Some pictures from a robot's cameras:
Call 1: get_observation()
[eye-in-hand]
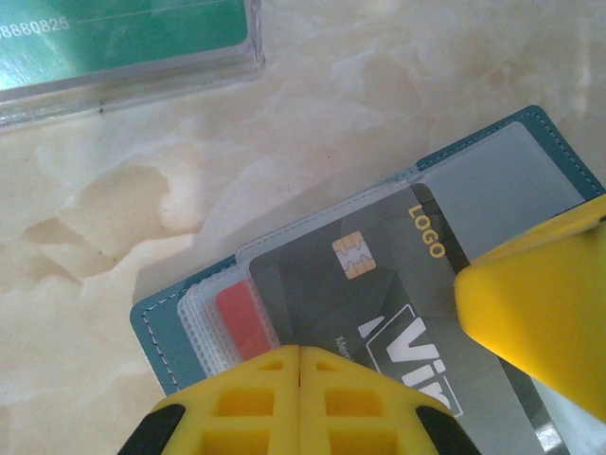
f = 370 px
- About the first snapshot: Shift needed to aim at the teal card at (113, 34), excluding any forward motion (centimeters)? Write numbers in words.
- Left: five centimetres; up: eight centimetres
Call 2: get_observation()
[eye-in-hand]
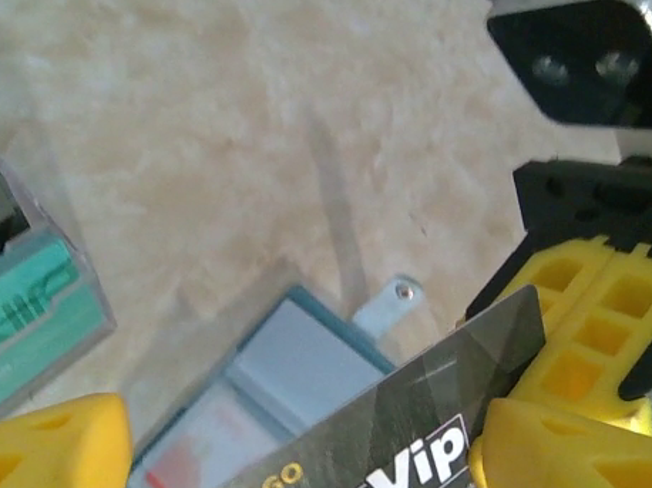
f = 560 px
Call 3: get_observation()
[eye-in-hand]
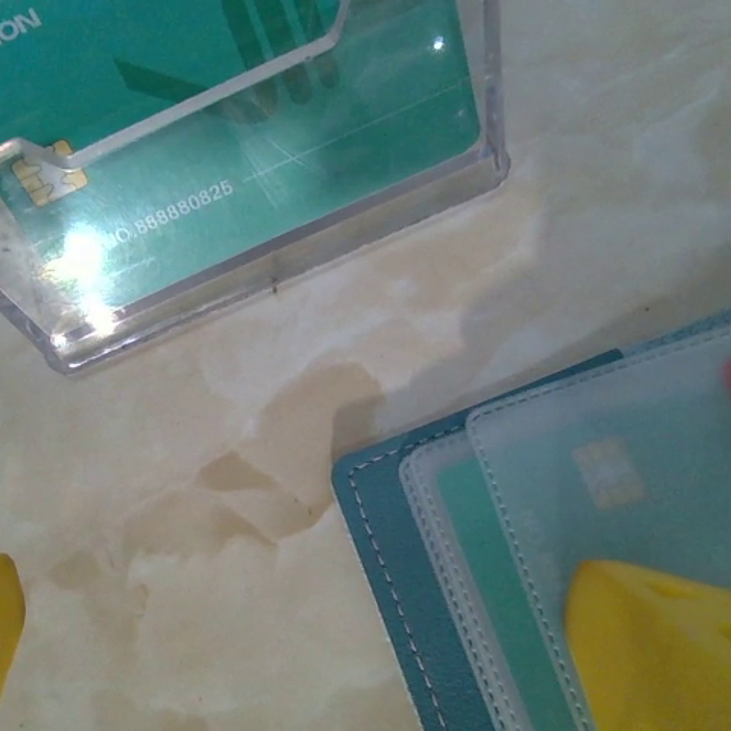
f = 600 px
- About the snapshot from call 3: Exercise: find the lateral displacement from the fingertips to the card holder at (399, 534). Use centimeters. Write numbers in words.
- Right: two centimetres
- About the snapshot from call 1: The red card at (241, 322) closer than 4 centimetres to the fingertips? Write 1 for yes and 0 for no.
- 1
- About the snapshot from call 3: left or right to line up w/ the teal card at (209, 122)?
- Left
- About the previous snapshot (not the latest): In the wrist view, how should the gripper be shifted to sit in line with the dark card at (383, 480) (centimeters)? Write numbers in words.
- Right: two centimetres; down: two centimetres
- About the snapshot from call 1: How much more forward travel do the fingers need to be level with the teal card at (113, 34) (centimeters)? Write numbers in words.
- Five centimetres
